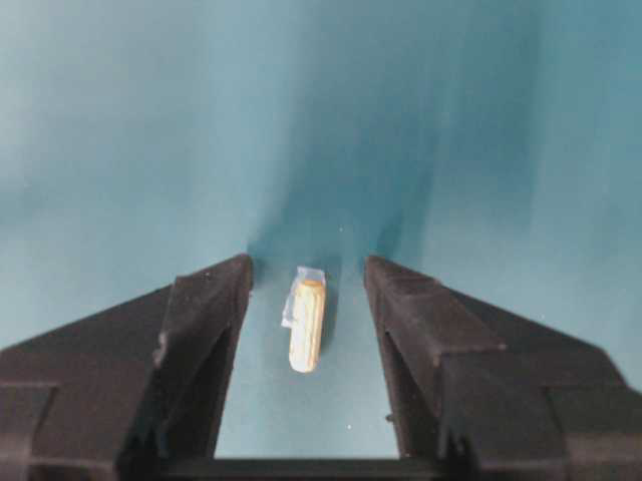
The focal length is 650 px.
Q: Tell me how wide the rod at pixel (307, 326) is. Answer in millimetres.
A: Something like 13 millimetres.
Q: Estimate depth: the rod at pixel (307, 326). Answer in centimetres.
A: Its depth is about 18.1 centimetres.
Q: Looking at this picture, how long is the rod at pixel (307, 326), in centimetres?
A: around 3.0 centimetres
